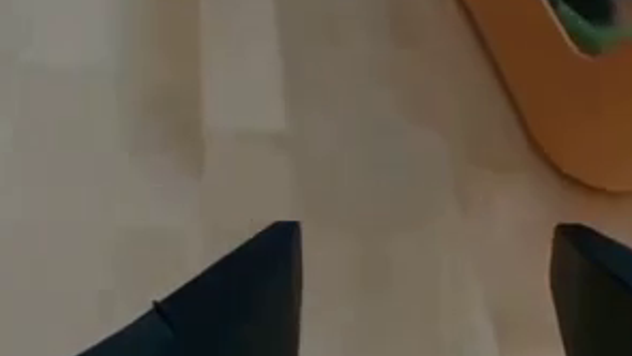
<question>Depth estimate for the point at 170,230, please. Report lengths in centimeters. Roughly is fine. Leave out the unit.</question>
<answer>32</answer>
<question>Where along the depth axis is the point at 335,125, counting from the camera? Report lengths in centimeters. Roughly is fine. Leave out the unit.</question>
<answer>37</answer>
<question>distance from the point at 373,194 to the point at 446,314? Report lengths in centimeters. Roughly is fine. Leave out the unit.</question>
<answer>7</answer>
<question>How far off is the point at 335,101 from whoever took this picture? Report lengths in centimeters. Roughly is fine. Leave out the unit.</question>
<answer>38</answer>
<question>Camera-to-point at 106,299 range? Report lengths in centimeters. Roughly is fine. Leave out the unit.</question>
<answer>30</answer>
<question>Can you estimate how far the point at 193,226 is from the point at 335,125? Report lengths in centimeters. Roughly is fine. Leave out the unit.</question>
<answer>9</answer>
<question>Compute the depth of the point at 373,194 in camera coordinates. Report lengths in centimeters. Roughly is fine. Leave out the unit.</question>
<answer>35</answer>
